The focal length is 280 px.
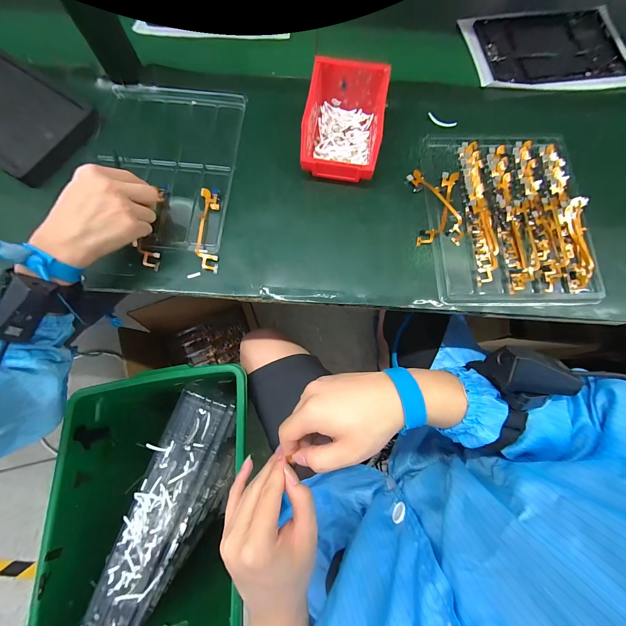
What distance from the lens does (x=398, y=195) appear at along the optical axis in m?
0.418

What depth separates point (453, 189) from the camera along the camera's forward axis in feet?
1.370

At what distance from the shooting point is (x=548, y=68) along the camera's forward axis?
0.510 m

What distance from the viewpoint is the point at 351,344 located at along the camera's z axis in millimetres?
1099

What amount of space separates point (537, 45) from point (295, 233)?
603 millimetres

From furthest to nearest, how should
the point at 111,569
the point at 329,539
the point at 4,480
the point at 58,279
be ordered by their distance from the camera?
the point at 4,480, the point at 111,569, the point at 329,539, the point at 58,279

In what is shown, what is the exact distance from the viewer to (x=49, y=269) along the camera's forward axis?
299 mm

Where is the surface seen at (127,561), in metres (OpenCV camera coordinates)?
(-0.304, 0.407, 0.454)

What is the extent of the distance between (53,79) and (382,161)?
0.565 meters

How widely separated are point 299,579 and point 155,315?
2.781 ft

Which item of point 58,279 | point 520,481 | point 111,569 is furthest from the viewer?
point 111,569

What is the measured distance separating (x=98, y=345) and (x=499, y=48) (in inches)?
57.43

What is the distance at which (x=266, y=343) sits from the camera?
1.711 feet

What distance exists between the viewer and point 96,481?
0.509 metres

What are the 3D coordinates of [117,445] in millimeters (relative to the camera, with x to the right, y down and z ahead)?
(-396, 269, 561)

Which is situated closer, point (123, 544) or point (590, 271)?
point (590, 271)

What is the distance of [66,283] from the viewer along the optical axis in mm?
318

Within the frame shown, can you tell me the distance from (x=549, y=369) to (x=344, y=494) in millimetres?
296

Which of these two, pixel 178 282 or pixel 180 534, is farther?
pixel 180 534

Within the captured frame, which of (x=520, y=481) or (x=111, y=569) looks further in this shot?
(x=111, y=569)

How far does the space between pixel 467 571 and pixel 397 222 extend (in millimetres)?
377

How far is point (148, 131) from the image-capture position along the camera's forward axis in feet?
1.507

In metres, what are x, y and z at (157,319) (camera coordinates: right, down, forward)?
(-0.502, 0.021, 0.895)
